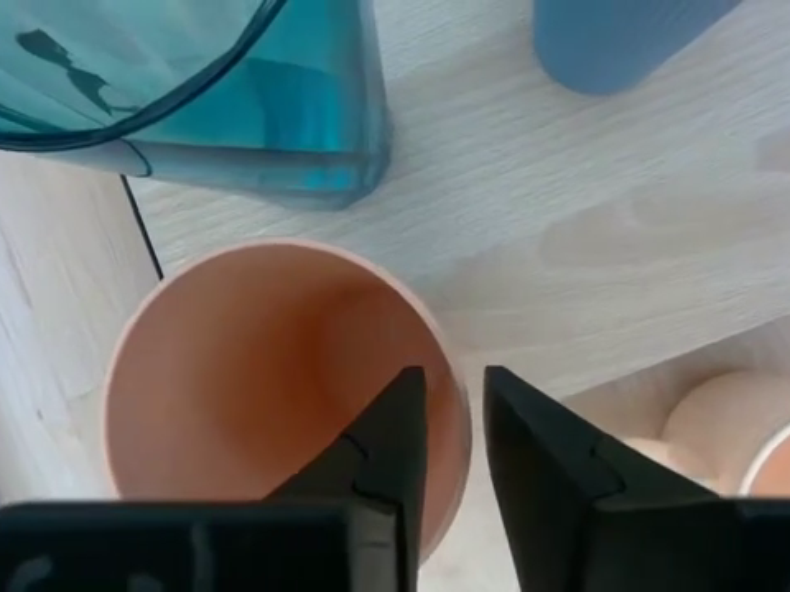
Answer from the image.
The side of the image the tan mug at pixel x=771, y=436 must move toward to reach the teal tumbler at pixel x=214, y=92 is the left.
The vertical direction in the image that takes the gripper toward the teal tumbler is up.
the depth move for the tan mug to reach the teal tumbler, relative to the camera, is closer
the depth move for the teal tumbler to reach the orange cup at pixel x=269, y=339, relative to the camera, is farther
